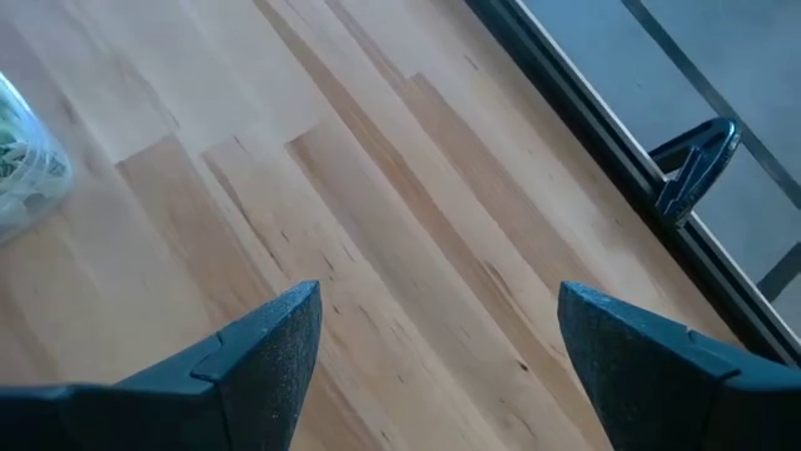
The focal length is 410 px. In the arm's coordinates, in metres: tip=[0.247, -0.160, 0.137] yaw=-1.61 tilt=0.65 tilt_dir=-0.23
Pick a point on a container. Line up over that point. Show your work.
Container: at (34, 163)
Spot straight below the gripper: (390, 321)
Gap right in the image ≈ -0.184 m
Gap up in the image ≈ 0.072 m
Image right, in the arm's axes = (cos(yaw), sin(yaw)) = (cos(-1.61), sin(-1.61)) = (-0.039, -0.999)
Image up, in the arm's axes = (-sin(yaw), cos(yaw)) = (0.999, -0.039)
Move = gap right × image right + gap up × image up = -0.184 × (-0.039, -0.999) + 0.072 × (0.999, -0.039) = (0.079, 0.181) m
Goal = tip + move = (0.247, -0.160) + (0.079, 0.181) = (0.326, 0.021) m
Length of the move = √(0.079² + 0.181²) = 0.197 m
Lined up before moving (within 0.02 m)? 0.197 ≥ 0.02, so no
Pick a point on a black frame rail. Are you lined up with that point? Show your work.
Black frame rail: at (732, 295)
Spot straight below the gripper: (390, 321)
Gap right in the image ≈ 0.240 m
Gap up in the image ≈ 0.019 m
Image right, in the arm's axes = (cos(yaw), sin(yaw)) = (cos(-1.61), sin(-1.61)) = (-0.039, -0.999)
Image up, in the arm's axes = (-sin(yaw), cos(yaw)) = (0.999, -0.039)
Move = gap right × image right + gap up × image up = 0.240 × (-0.039, -0.999) + 0.019 × (0.999, -0.039) = (0.010, -0.241) m
Goal = tip + move = (0.247, -0.160) + (0.010, -0.241) = (0.257, -0.401) m
Length of the move = √(0.010² + (-0.241)²) = 0.241 m
Lined up (within 0.02 m)? 0.241 ≥ 0.02, so no
